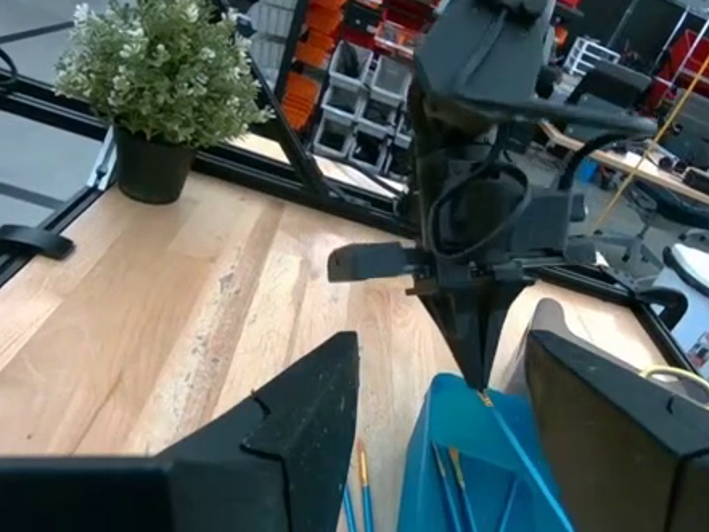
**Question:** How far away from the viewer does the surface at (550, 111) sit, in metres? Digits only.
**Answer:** 0.252

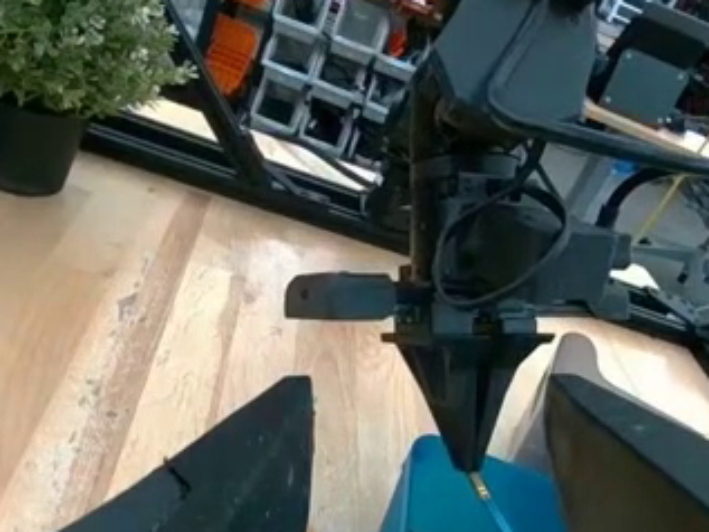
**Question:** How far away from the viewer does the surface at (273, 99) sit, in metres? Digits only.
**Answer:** 2.436

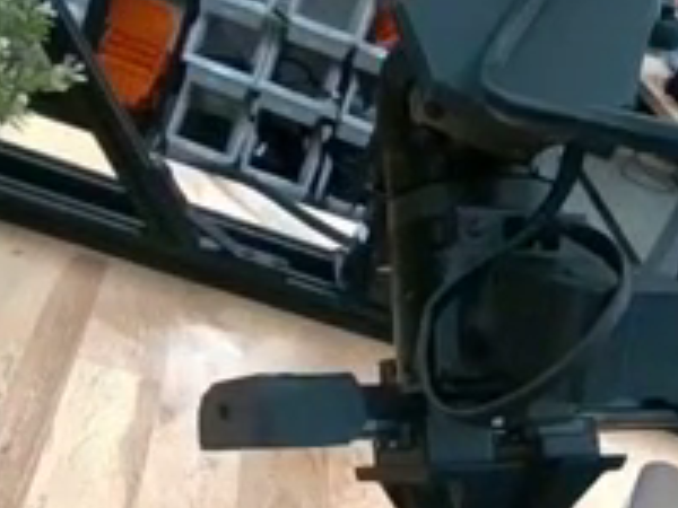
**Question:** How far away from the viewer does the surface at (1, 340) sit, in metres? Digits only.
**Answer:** 0.562

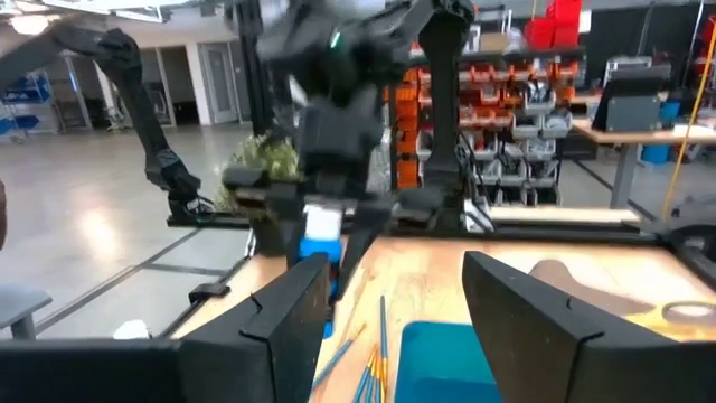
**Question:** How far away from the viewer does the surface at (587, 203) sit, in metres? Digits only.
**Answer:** 2.774

